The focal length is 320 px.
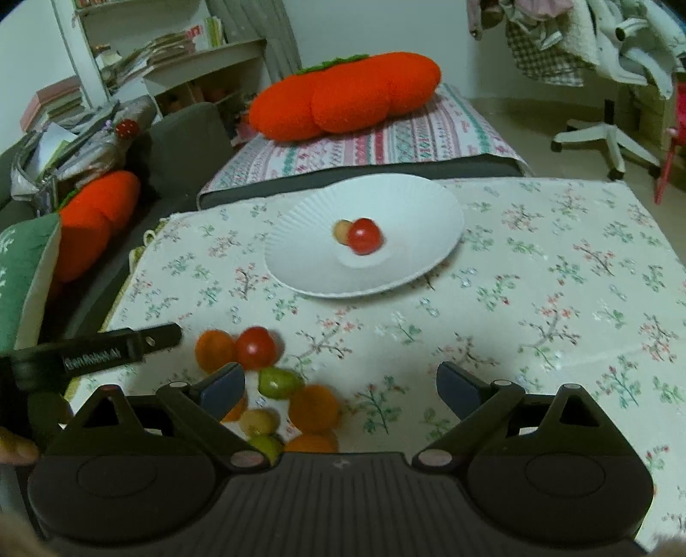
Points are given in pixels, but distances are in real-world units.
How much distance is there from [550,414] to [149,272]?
507mm

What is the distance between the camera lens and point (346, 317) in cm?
29.4

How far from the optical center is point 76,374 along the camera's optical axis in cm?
12.6

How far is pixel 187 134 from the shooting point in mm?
561

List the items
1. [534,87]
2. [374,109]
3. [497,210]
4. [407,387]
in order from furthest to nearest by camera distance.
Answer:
[534,87]
[374,109]
[497,210]
[407,387]

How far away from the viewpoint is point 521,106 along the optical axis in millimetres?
1420

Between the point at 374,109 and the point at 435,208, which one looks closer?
the point at 435,208

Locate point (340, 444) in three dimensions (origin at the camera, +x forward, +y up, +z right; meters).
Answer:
(0.210, -0.109, 0.000)

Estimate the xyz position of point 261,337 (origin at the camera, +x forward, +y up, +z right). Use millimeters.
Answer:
(267, -40, -68)

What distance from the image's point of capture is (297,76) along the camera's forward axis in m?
0.48

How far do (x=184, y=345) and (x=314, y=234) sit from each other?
0.649 ft

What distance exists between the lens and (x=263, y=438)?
208 millimetres

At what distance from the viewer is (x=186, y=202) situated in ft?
1.89

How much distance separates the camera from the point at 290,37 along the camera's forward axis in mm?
1442

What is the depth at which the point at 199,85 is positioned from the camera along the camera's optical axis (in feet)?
4.55

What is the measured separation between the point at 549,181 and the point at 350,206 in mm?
300

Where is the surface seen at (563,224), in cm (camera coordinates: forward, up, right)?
(31.0, 8.0, 26.7)

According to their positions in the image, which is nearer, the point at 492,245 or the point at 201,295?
the point at 492,245

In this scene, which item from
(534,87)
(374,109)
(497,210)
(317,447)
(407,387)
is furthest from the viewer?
(534,87)

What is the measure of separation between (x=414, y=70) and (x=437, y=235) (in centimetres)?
32.0

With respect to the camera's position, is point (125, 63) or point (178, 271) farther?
point (125, 63)

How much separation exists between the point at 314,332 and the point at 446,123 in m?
0.39

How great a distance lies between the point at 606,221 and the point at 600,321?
0.18m
